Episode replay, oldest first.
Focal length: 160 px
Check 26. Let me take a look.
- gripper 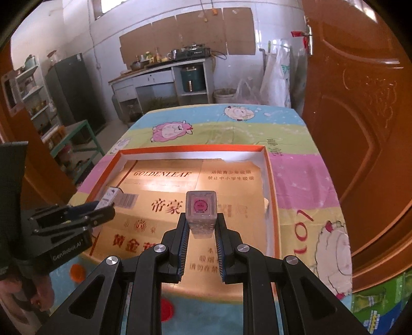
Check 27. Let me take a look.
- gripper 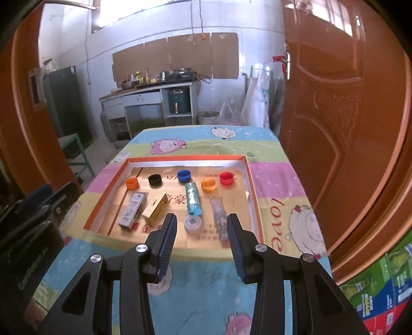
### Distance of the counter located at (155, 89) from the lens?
144.1cm

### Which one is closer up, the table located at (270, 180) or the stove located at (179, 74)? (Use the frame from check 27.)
the table

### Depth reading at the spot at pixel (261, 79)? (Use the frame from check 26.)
155.2cm

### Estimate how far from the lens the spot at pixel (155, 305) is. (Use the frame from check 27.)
15.2cm

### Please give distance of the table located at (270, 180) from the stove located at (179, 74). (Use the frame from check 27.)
150.3cm

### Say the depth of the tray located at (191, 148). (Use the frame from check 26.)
28.4cm

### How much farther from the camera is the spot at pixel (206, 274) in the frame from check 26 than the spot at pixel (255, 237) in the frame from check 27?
7.0cm

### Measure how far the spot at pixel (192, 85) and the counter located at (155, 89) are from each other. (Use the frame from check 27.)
40.4cm

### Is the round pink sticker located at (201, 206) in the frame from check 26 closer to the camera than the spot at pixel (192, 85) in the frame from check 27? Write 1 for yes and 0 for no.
1

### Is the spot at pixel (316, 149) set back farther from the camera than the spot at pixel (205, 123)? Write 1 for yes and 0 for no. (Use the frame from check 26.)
0

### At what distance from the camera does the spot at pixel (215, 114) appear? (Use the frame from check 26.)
43.8cm

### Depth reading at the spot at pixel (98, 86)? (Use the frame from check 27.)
186.8cm

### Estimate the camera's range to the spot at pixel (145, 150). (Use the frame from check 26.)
30.3cm

